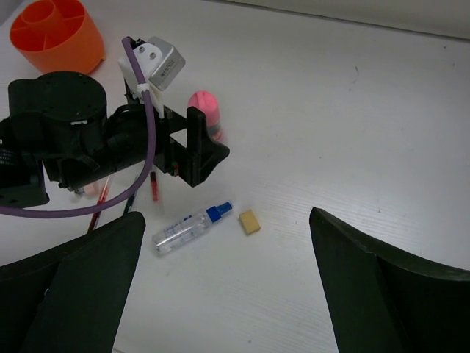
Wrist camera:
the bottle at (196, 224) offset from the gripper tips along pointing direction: 14 cm
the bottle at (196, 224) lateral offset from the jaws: 5 cm to the left
